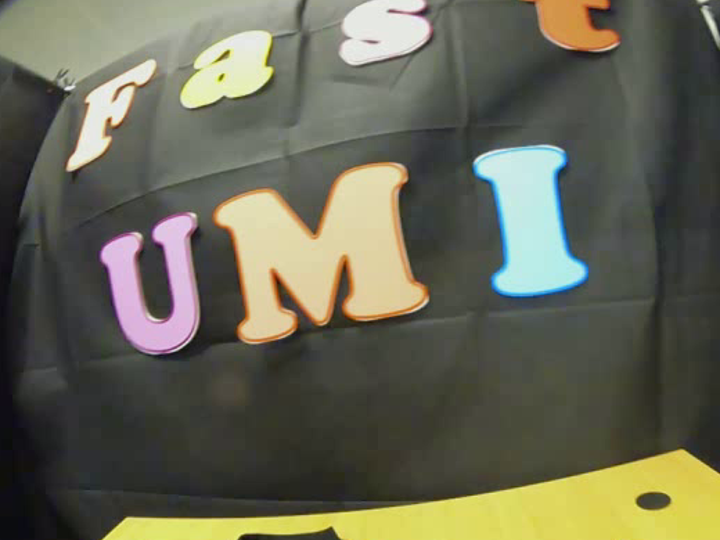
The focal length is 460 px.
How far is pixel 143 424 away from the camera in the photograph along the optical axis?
33.45 inches

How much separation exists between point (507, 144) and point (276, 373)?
0.612 metres

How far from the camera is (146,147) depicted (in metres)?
0.938

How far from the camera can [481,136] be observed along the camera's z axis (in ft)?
2.552

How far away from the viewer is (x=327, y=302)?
0.796 metres

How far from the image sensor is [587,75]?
2.464 feet

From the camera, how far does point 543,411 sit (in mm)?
679

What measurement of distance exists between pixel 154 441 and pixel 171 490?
12.6 cm

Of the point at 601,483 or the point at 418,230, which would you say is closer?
the point at 601,483

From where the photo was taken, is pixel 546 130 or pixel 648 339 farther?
pixel 546 130

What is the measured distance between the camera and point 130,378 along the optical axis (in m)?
0.865

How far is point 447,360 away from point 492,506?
28.2cm

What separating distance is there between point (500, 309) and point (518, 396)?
0.557 feet

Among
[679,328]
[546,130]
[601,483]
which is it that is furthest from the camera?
[546,130]

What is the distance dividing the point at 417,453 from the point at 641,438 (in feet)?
1.333

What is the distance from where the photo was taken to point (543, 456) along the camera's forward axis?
66.7 cm

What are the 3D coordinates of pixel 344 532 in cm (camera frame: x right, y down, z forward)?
(-4.5, 41.9, 56.5)

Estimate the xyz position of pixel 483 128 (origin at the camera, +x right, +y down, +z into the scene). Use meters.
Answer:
(0.200, -0.301, 0.779)

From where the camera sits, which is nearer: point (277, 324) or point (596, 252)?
point (596, 252)

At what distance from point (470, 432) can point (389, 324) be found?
251 mm

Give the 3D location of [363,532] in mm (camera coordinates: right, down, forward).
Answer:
(-15, 415, 556)

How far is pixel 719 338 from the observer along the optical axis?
626 millimetres

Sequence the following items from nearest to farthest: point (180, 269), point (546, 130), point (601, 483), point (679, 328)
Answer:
point (601, 483)
point (679, 328)
point (546, 130)
point (180, 269)
